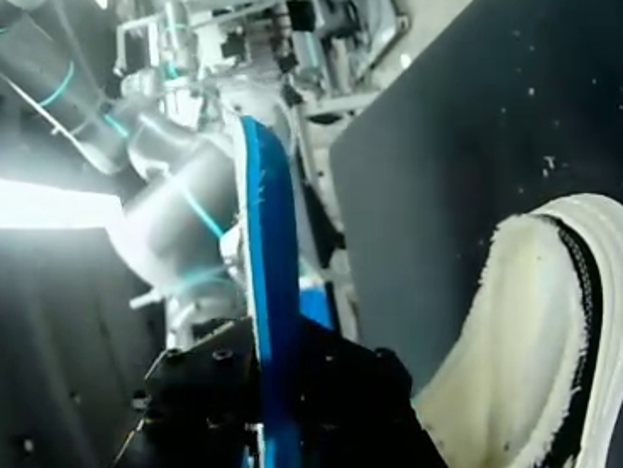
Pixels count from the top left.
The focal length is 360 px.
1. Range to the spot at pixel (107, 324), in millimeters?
3669
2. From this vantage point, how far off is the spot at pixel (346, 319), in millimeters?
1436
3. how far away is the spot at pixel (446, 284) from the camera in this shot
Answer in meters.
0.310
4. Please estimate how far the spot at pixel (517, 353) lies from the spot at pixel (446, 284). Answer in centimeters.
18.3
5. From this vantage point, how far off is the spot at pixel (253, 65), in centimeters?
349.9
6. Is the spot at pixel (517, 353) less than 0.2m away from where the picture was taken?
Yep
